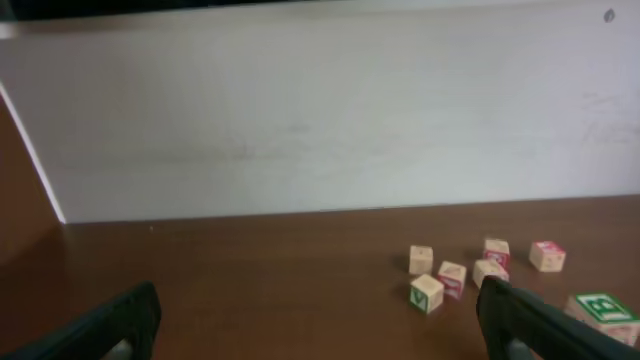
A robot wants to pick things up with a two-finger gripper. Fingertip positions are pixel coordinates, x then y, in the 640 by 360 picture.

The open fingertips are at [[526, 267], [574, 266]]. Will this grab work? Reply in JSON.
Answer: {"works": true}

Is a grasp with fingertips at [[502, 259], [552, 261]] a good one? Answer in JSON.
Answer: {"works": false, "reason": "finger_hits_object"}

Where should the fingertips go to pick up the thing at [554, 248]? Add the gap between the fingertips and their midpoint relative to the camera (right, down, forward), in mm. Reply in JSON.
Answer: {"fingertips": [[522, 260], [569, 264]], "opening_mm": 60, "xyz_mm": [325, 118, 466]}

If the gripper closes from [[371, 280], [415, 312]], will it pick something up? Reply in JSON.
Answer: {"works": false, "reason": "slips"}

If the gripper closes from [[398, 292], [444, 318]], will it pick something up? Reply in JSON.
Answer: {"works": true}

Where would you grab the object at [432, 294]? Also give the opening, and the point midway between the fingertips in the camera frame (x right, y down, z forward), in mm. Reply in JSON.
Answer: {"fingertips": [[404, 283], [451, 317]], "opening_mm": 76, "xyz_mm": [134, 151, 413]}

